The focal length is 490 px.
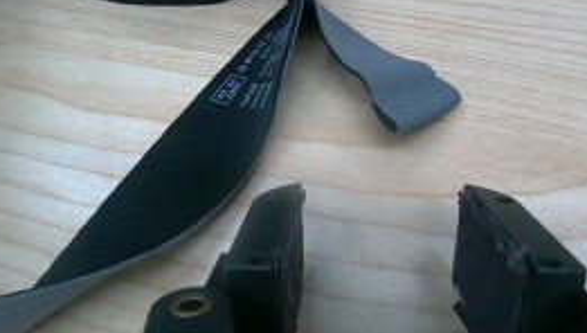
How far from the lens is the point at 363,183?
0.405 ft

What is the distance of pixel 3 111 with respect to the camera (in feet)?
0.476

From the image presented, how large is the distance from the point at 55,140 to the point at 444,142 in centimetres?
10.5

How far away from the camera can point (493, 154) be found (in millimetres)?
127

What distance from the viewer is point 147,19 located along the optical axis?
16.5cm

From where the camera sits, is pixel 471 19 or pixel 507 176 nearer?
pixel 507 176

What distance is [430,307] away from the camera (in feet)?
0.340

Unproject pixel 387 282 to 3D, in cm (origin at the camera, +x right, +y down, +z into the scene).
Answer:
(2.1, 2.6, 10.7)

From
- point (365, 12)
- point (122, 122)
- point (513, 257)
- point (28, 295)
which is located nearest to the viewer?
point (513, 257)

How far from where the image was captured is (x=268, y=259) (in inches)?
2.79

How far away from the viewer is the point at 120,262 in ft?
0.358

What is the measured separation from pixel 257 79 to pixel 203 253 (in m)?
0.051

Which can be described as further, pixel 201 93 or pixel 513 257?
pixel 201 93

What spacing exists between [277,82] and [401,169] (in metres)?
0.039

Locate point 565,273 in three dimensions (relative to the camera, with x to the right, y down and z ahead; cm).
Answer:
(3.7, 1.5, 6.3)

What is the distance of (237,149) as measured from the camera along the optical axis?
0.127 metres

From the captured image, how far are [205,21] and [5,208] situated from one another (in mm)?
81

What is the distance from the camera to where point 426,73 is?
0.137m

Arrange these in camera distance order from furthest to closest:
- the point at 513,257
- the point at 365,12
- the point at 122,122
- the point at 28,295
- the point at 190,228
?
the point at 365,12, the point at 122,122, the point at 190,228, the point at 28,295, the point at 513,257

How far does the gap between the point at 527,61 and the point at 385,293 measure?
0.088 meters

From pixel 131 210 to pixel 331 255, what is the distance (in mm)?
49

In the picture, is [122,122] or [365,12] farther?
[365,12]

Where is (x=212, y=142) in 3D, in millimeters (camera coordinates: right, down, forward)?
(-21, -6, 130)
